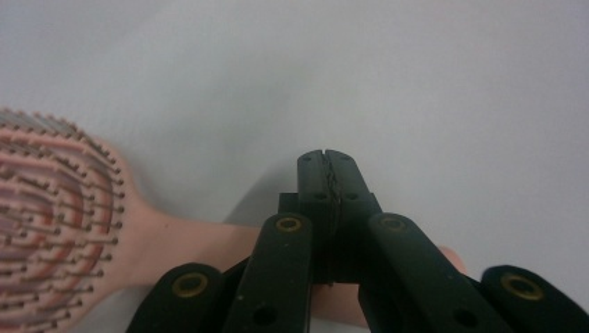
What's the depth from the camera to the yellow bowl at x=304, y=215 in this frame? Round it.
I can't spot any yellow bowl.
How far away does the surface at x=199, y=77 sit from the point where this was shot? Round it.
5 inches.
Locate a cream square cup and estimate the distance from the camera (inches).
I can't spot any cream square cup.
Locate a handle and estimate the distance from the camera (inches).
x=209, y=243, 4 inches
